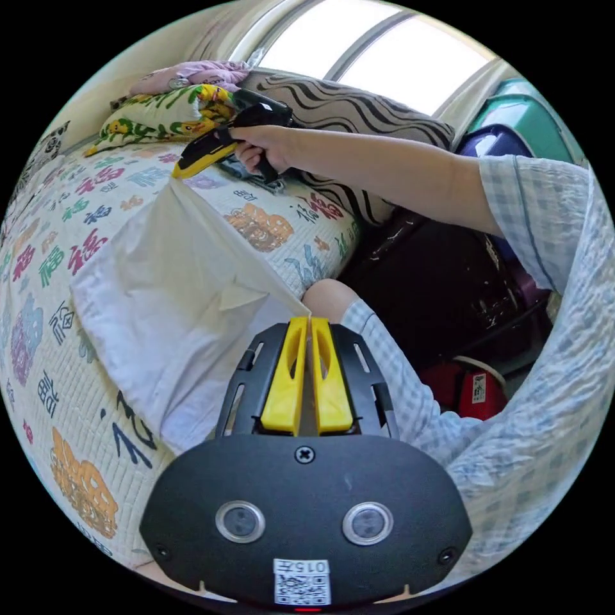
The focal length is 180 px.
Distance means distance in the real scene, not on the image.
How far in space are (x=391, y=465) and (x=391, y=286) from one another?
0.703 m

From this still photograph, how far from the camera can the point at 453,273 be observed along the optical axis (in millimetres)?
528

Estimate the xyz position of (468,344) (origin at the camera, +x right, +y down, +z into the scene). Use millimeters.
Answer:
(759, 145, 657)

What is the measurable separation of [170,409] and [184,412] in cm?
2.2

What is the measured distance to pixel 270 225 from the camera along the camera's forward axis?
48.9 centimetres

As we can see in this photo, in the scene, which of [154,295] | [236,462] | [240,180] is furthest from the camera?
[240,180]

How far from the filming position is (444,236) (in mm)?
455

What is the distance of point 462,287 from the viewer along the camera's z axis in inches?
21.42

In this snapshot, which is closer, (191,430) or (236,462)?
(236,462)

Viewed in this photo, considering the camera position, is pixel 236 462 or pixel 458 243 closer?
pixel 236 462

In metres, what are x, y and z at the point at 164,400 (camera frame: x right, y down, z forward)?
(-0.213, 0.125, 0.193)

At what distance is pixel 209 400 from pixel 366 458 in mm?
284

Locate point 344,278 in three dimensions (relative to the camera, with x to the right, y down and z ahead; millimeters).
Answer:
(140, -145, 715)

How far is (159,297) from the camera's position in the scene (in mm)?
258

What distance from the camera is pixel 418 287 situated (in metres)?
0.621

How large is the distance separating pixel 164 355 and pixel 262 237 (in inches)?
14.55

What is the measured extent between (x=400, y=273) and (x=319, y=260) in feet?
1.032

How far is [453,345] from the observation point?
71.4 cm

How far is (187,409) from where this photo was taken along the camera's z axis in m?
0.213

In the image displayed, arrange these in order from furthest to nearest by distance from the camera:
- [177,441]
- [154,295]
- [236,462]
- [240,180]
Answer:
[240,180]
[154,295]
[177,441]
[236,462]

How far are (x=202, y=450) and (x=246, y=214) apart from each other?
564 millimetres

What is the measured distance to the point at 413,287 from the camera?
63.0 centimetres

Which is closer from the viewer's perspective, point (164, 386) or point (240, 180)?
point (164, 386)
